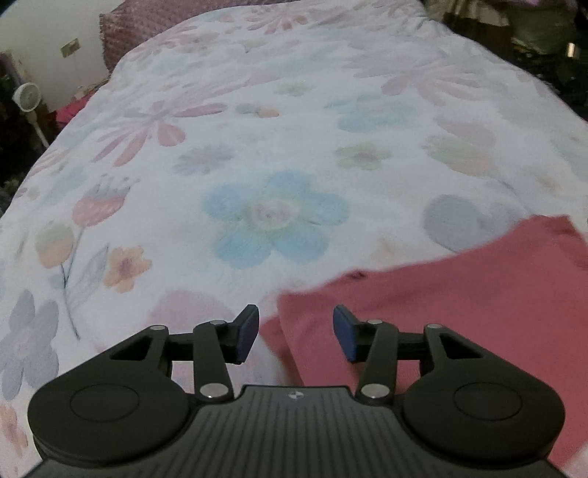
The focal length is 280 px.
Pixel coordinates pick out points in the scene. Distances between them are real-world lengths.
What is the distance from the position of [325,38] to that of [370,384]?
1085 mm

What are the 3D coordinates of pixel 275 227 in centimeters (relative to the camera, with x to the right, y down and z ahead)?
(-2.2, -2.0, 29.4)

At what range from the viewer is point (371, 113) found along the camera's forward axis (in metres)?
0.419

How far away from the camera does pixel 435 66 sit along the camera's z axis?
0.570 metres

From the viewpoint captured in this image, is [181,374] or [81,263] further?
[81,263]

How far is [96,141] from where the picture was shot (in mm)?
520

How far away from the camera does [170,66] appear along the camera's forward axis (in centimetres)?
86.0

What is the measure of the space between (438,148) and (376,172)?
120 millimetres

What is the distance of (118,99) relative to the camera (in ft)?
2.484

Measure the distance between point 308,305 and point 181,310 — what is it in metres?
0.116

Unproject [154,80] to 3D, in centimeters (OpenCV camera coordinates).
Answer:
(-52.7, -61.5, 79.0)

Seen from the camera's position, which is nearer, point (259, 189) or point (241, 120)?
point (259, 189)

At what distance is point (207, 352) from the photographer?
0.079m

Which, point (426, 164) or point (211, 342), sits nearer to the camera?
point (211, 342)

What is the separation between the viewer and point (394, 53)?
2.136ft

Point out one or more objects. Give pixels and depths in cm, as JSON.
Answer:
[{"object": "pink garment", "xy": [459, 294], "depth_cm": 21.6}, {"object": "fluffy flowered blanket", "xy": [276, 154], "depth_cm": 37.2}]

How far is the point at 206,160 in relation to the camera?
38.5cm

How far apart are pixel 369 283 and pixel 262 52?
0.880 m
